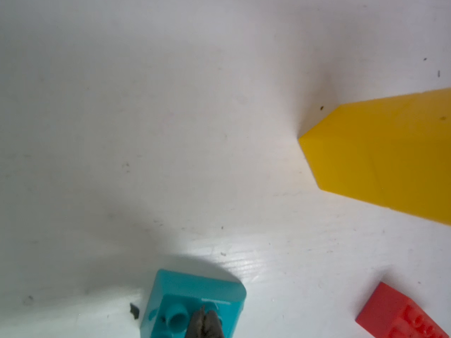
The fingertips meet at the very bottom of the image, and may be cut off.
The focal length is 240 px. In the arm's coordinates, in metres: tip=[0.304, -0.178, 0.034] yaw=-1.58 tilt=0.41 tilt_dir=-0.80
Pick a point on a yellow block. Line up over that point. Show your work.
Yellow block: pixel (444, 155)
Spot straight below the gripper: (197, 301)
Gap right in the image ≈ 0.062 m
Gap up in the image ≈ 0.063 m
Image right, in the arm's axes = (cos(yaw), sin(yaw)) = (cos(-1.58), sin(-1.58)) = (-0.009, -1.000)
Image up, in the arm's axes = (-sin(yaw), cos(yaw)) = (1.000, -0.009)
Move = gap right * image right + gap up * image up = 0.062 * (-0.009, -1.000) + 0.063 * (1.000, -0.009) = (0.062, -0.063) m
Target = tip + move = (0.304, -0.178) + (0.062, -0.063) = (0.366, -0.241) m
Length of the move = sqrt(0.062^2 + (-0.063)^2) = 0.088 m
Lined up to begin with (within 0.02 m)? 0.088 >= 0.02, so no
